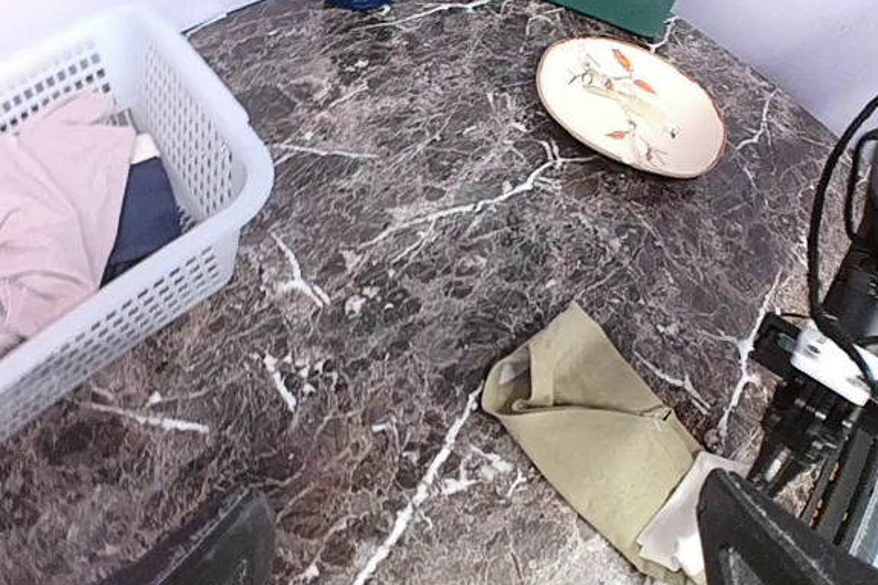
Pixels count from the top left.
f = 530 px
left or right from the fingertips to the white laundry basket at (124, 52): left
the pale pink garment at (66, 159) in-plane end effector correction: 286 millimetres left; 21 millimetres up
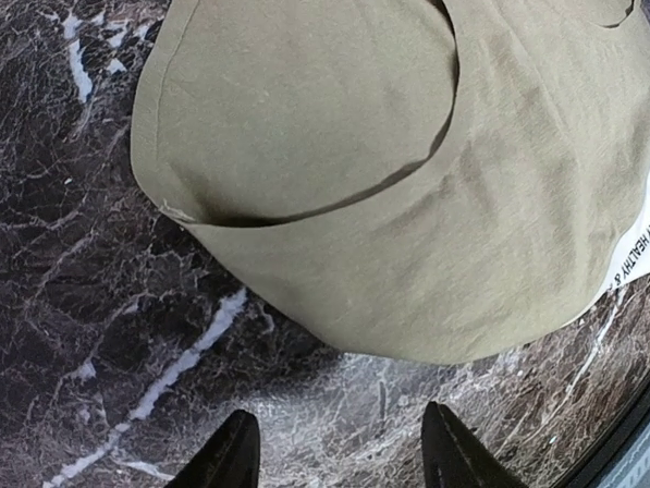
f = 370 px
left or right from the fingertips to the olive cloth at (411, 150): right
